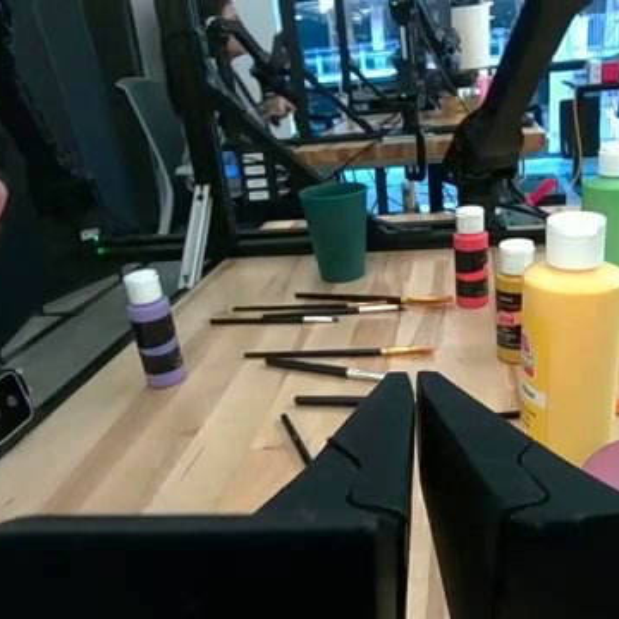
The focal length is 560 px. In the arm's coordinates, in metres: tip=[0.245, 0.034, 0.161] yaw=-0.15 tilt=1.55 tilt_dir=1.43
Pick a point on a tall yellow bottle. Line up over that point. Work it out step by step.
Tall yellow bottle: pixel (573, 289)
Going straight down, the gripper lands: below the picture
Offset right in the picture: about 0.078 m
Offset up in the picture: about 0.148 m
Picture right, in the arm's axes = (cos(yaw), sin(yaw)) = (cos(-0.15), sin(-0.15)) = (0.989, -0.149)
Picture up, in the arm's axes = (-sin(yaw), cos(yaw)) = (0.149, 0.989)
Move = offset right * picture right + offset up * picture up = 0.078 * (0.989, -0.149) + 0.148 * (0.149, 0.989) = (0.099, 0.135) m
Target = tip + move = (0.245, 0.034) + (0.099, 0.135) = (0.344, 0.169) m
Distance to move = sqrt(0.099^2 + 0.135^2) = 0.167 m
Lined up to begin with (within 0.02 m)? 0.167 >= 0.02, so no
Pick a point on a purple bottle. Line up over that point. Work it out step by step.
Purple bottle: pixel (150, 306)
Going straight down, the gripper lands: below the picture
Offset right in the picture: about -0.205 m
Offset up in the picture: about 0.329 m
Picture right, in the arm's axes = (cos(yaw), sin(yaw)) = (cos(-0.15), sin(-0.15)) = (0.989, -0.149)
Picture up, in the arm's axes = (-sin(yaw), cos(yaw)) = (0.149, 0.989)
Move = offset right * picture right + offset up * picture up = -0.205 * (0.989, -0.149) + 0.329 * (0.149, 0.989) = (-0.154, 0.356) m
Target = tip + move = (0.245, 0.034) + (-0.154, 0.356) = (0.091, 0.390) m
Distance to move = sqrt((-0.154)^2 + 0.356^2) = 0.388 m
Lined up to begin with (within 0.02 m)? 0.388 >= 0.02, so no
